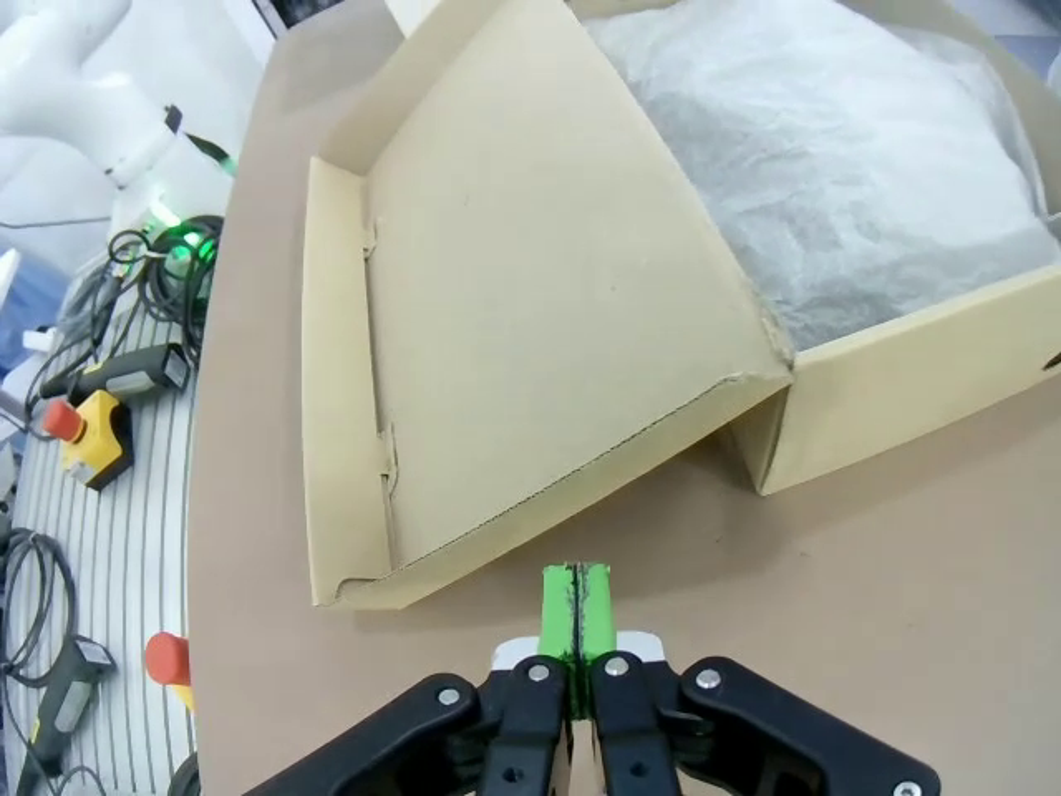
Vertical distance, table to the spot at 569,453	0.080 m.
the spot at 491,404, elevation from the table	0.061 m.
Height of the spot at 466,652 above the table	0.000 m.
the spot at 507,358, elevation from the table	0.069 m.
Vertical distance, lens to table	0.267 m.
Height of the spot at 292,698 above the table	0.000 m.
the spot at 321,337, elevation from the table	0.034 m.
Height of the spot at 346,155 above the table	0.032 m.
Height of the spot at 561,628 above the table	0.145 m.
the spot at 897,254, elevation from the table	0.077 m.
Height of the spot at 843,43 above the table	0.093 m.
